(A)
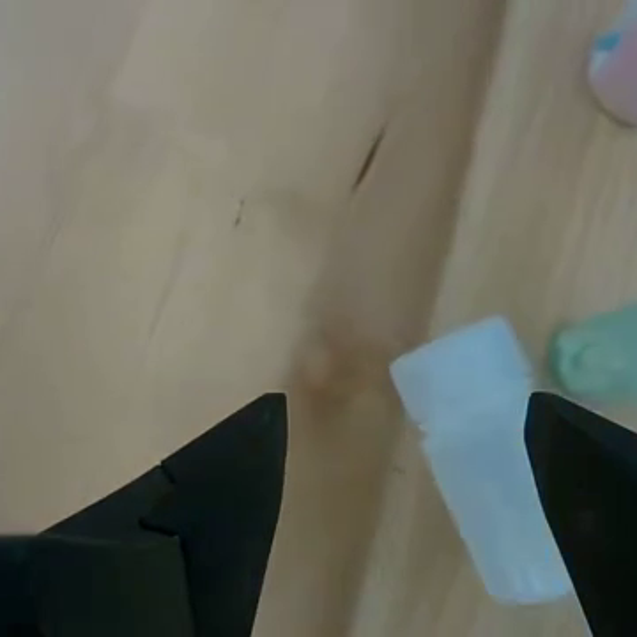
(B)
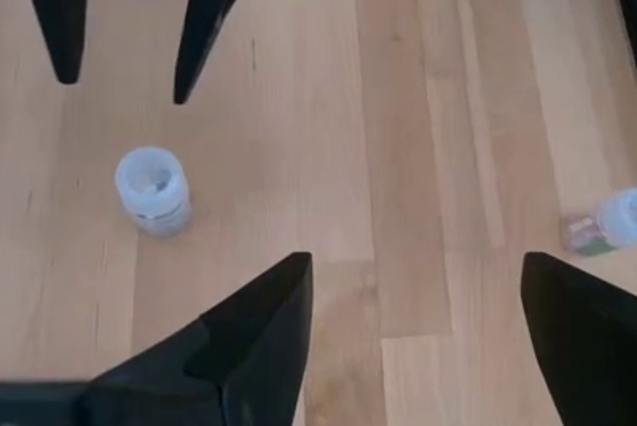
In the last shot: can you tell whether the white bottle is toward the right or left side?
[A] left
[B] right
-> A
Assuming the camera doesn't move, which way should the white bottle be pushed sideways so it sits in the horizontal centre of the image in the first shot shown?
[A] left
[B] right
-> A
